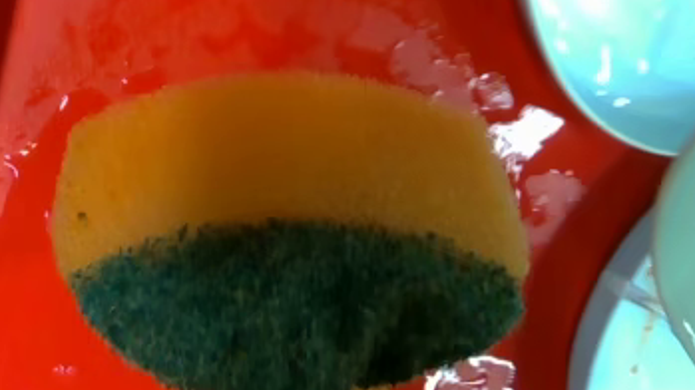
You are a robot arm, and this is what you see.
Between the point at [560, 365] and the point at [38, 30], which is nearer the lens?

The point at [38, 30]

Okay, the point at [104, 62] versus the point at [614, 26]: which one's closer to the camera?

The point at [104, 62]

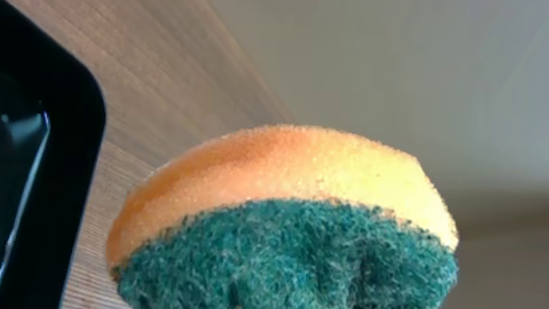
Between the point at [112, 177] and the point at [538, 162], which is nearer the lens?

The point at [112, 177]

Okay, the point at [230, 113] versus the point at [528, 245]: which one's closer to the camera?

The point at [230, 113]

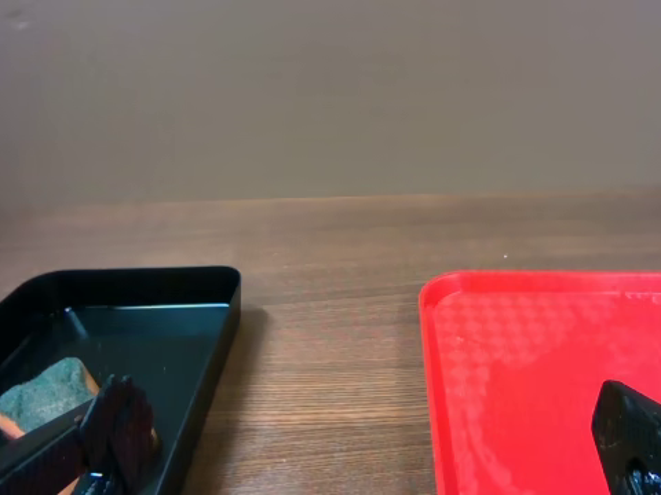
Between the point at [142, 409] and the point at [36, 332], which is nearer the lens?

The point at [142, 409]

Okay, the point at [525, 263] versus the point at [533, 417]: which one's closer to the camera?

The point at [533, 417]

